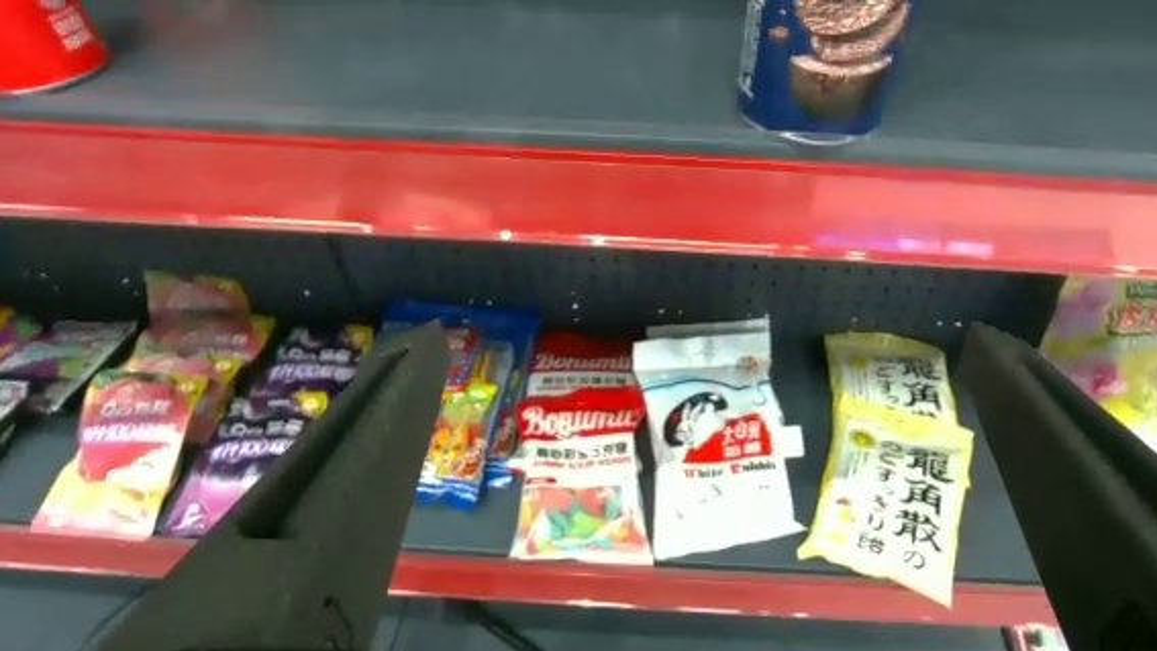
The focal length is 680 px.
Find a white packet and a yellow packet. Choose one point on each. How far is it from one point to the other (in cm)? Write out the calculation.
White packet: at (723, 439), depth ≈ 64.5 cm
Yellow packet: at (886, 368), depth ≈ 73.6 cm
Difference across the image ≈ 20.0 cm
Depth difference = 73.6 - 64.5 = 9.1 cm
Total distance = sqrt(difference across the image^2 + depth difference^2) = sqrt(20.0^2 + 9.1^2) = 22.0 cm
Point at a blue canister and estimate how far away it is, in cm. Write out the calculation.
Pixel: (823, 43)
Edges: (741, 72), (888, 72)
Apparent span = 888 - 741 = 147 px
Actual span ≈ 5.9 cm
Depth = focal length * actual span / apparent span = 680 * 5.9 / 147 = 27.3 cm
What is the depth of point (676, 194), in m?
0.285
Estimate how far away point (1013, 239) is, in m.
0.291
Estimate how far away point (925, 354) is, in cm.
75.5
